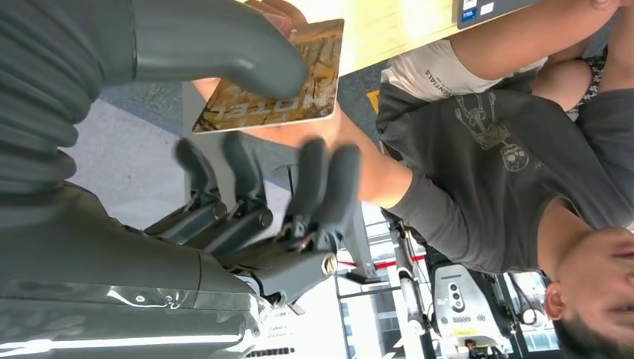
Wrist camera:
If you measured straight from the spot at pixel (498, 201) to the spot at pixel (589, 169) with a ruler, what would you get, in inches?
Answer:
Estimated: 6.0 in.
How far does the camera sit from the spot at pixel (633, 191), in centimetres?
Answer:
Around 51.9 cm.
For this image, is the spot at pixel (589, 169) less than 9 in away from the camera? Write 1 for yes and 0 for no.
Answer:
0
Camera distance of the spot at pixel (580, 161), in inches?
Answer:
About 21.1 in.
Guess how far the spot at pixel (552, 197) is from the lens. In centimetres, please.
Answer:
Its depth is about 52.8 cm.
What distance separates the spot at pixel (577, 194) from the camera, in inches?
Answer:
20.5 in or so.
